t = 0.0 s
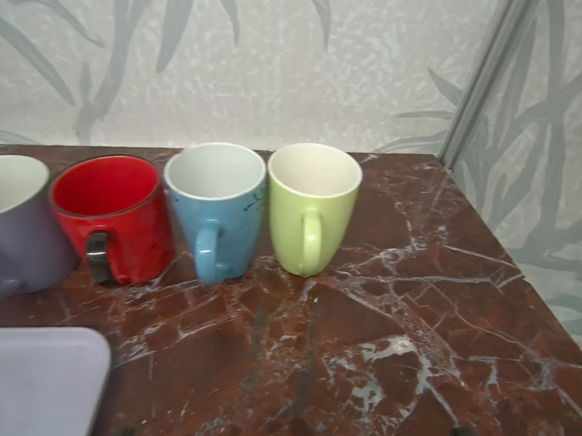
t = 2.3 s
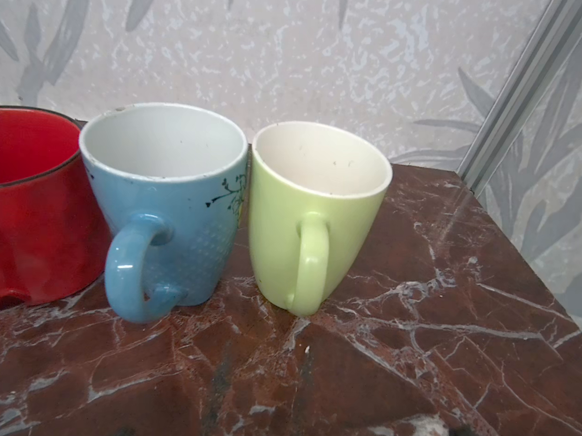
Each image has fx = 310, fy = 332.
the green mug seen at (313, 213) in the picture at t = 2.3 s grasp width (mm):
72
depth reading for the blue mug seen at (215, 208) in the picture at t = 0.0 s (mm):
238
